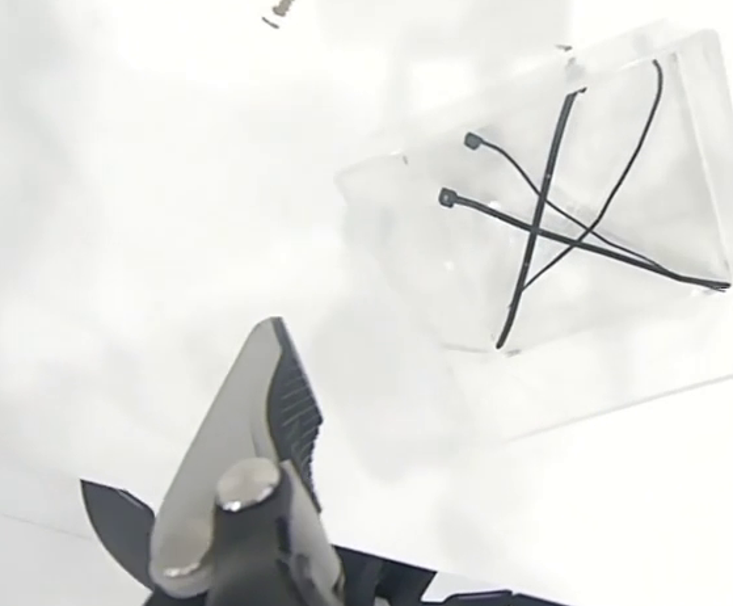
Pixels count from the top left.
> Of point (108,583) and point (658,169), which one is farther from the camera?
Point (108,583)
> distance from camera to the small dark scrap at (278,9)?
About 17.3 centimetres
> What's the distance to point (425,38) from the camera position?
About 16.4 centimetres
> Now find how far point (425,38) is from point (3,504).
About 153.5 centimetres
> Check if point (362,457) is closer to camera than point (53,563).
Yes
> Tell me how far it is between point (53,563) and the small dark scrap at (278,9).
About 157.6 centimetres
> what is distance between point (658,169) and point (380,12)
About 9.1 centimetres
